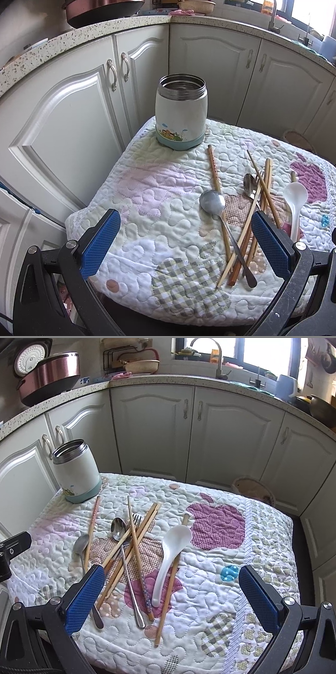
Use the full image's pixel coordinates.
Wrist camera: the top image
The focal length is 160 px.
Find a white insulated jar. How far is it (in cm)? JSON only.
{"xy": [181, 113], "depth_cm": 25.3}
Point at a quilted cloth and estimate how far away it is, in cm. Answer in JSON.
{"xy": [145, 196], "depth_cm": 25.5}
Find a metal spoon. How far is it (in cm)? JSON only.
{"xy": [213, 204], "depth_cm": 25.0}
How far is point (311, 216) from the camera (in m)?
0.240
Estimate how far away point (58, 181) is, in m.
0.308
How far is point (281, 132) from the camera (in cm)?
87.6
